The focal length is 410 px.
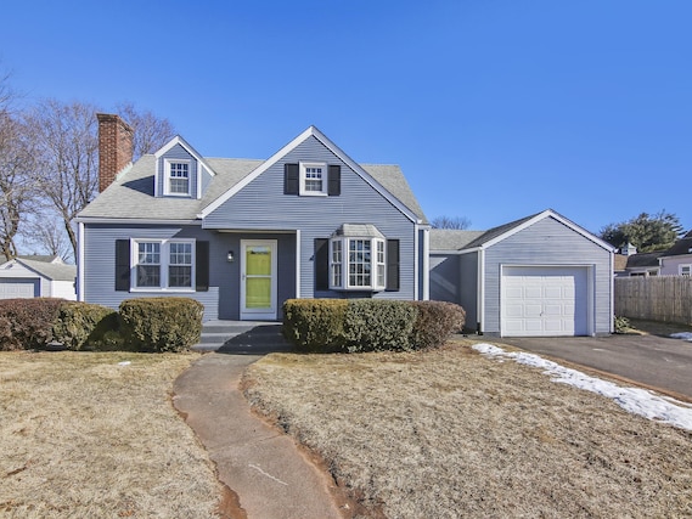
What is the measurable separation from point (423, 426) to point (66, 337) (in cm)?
856

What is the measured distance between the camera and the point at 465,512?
3035 millimetres

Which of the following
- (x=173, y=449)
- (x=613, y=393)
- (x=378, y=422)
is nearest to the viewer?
(x=173, y=449)

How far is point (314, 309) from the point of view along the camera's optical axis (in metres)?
9.04

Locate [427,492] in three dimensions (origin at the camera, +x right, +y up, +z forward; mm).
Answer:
(663, -1902, 3308)

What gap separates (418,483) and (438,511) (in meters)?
0.42

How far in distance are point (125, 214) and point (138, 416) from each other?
8.44m

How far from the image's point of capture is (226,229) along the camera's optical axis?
11541 millimetres

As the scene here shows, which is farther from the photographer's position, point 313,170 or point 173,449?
point 313,170

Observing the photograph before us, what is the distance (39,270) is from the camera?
22891 millimetres

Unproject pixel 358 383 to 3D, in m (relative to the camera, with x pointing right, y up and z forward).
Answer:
(0.20, -2.05, 6.69)

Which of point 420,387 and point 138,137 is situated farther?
point 138,137

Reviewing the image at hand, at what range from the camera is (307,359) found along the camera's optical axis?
8.73m

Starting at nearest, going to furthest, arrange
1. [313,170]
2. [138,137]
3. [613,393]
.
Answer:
1. [613,393]
2. [313,170]
3. [138,137]

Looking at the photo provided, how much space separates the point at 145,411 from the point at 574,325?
42.7ft

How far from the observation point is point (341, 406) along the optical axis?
18.0 feet

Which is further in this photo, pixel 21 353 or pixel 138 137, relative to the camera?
pixel 138 137

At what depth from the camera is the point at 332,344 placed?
9257mm

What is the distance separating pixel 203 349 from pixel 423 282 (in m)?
6.72

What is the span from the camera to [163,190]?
12888 mm

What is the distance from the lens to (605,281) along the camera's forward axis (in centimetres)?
1332

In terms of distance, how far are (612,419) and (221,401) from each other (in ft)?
17.0

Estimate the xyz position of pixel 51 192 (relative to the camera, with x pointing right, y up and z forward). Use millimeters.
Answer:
(-20688, 4700, 28478)
